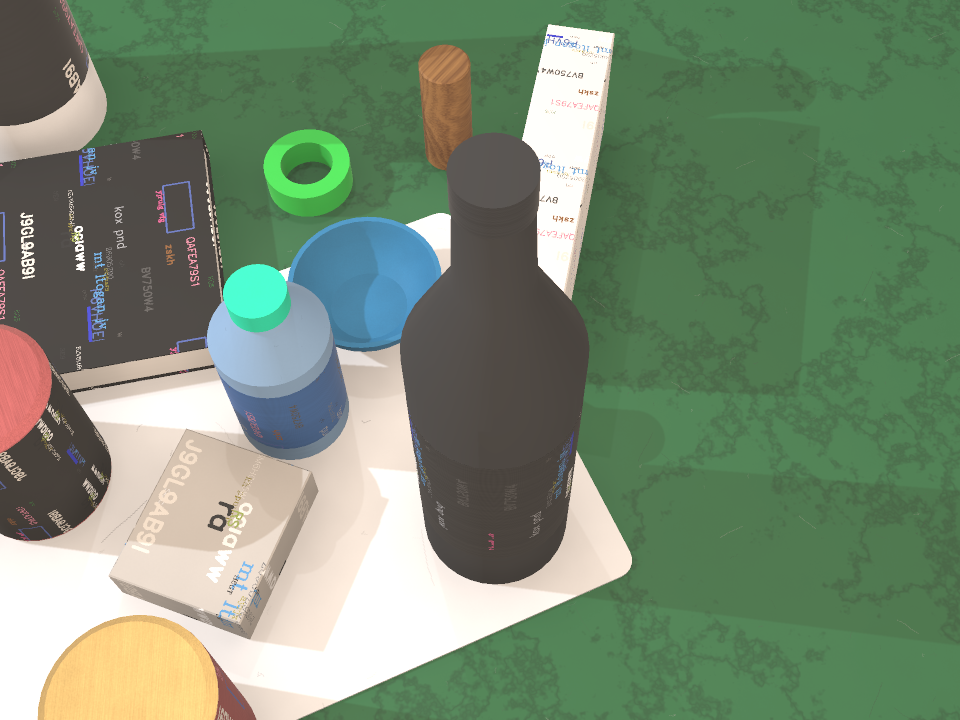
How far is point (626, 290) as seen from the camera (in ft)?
2.359

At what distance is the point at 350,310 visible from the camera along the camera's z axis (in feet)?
2.324

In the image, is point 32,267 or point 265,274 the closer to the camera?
point 265,274

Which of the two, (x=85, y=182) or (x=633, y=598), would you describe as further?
(x=85, y=182)

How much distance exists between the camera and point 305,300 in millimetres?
599

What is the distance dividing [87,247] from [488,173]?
0.397 meters

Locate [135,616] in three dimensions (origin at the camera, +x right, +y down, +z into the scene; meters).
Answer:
(-0.147, 0.109, 0.517)

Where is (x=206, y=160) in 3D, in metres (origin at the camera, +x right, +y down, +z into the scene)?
(-0.172, -0.126, 0.766)

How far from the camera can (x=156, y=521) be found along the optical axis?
62.1 cm

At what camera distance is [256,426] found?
636 millimetres

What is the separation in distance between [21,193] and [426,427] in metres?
0.366

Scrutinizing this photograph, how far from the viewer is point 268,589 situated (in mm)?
624

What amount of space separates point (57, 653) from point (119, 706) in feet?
0.459

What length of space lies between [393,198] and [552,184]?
5.52 inches

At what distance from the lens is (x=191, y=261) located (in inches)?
27.66

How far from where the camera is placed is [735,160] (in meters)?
0.764

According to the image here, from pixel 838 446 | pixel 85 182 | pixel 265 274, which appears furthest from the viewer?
pixel 85 182
